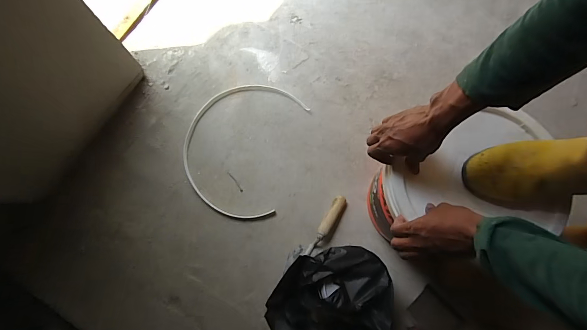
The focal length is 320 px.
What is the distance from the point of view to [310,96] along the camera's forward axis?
1020mm

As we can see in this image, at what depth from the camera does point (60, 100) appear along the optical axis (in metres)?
0.889

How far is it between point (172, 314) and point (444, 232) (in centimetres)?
77.1

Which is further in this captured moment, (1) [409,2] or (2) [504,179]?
(1) [409,2]

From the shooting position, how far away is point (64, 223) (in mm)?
920

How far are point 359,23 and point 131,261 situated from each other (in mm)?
1036

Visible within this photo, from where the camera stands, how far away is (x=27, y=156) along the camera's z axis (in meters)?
0.904

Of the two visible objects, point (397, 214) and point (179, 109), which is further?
point (179, 109)

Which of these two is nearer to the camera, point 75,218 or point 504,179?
point 504,179

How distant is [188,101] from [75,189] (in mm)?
425

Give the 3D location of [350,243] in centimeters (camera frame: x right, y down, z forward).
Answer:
(16.2, 22.2, 90.2)

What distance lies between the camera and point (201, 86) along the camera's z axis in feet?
3.441

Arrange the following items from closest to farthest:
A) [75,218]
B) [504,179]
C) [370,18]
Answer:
[504,179]
[75,218]
[370,18]

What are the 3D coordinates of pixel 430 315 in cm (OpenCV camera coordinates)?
(36.3, 39.9, 84.5)

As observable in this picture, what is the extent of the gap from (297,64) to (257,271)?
0.659m

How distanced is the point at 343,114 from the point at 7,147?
0.955m

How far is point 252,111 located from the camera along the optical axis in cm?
101.6

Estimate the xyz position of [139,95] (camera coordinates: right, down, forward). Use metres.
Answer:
(-0.500, -0.225, 1.033)

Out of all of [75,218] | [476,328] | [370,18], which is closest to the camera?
[476,328]

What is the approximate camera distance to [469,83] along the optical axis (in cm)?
40.9

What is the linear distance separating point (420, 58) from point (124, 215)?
1050 millimetres

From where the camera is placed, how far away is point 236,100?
1020mm

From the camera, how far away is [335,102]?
1014mm
